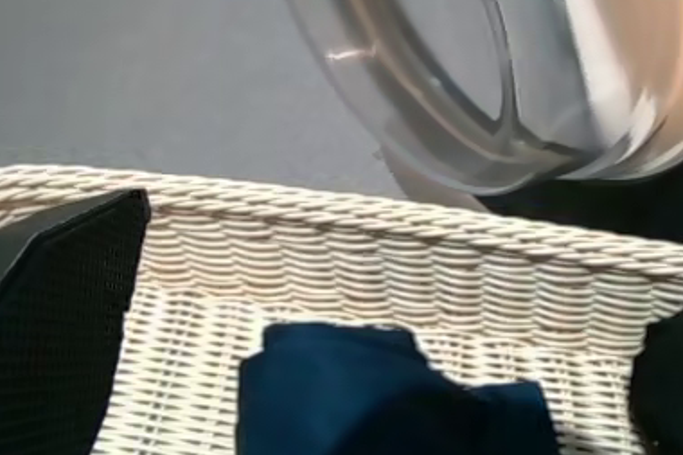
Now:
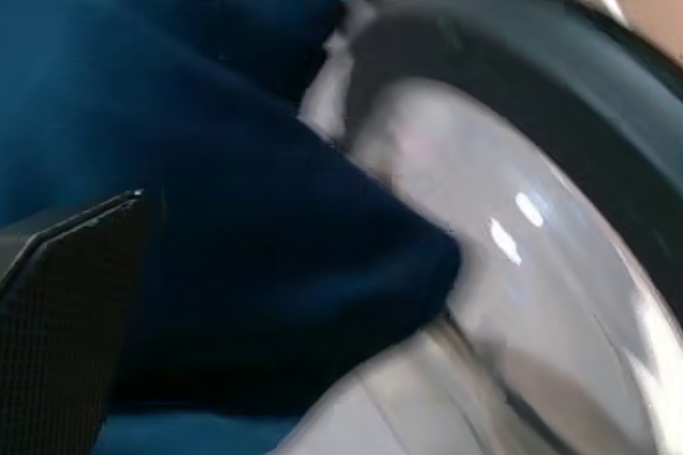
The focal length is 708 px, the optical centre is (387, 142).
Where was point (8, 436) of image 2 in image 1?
on the gripper
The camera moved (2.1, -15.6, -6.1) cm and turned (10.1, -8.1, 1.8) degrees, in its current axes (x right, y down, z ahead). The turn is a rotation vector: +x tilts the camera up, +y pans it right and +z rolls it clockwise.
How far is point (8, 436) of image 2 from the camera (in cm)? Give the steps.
Same point in image 1: it moves with the camera, so can't triangulate
Depth by eye ≈ 6.8 cm
